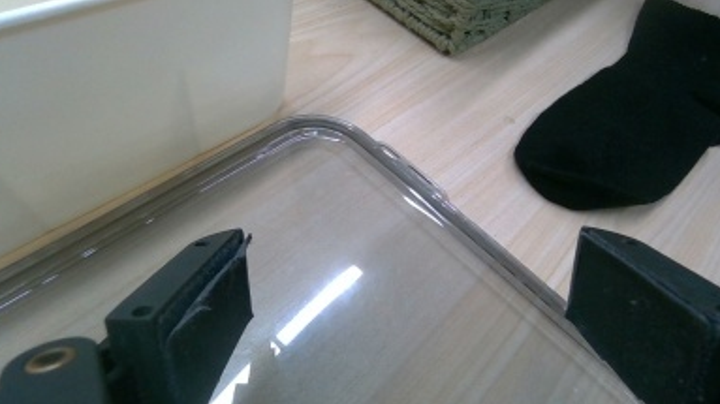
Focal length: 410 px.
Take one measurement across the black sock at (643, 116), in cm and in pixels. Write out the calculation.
True size ≈ 7.6 cm
Opposite edges: (596, 73), (693, 162)
Size in pixels = √((693 - 596)² + (162 - 73)²) = 132 px
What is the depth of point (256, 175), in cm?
17.0
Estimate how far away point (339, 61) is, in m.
0.221
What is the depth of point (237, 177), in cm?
16.8
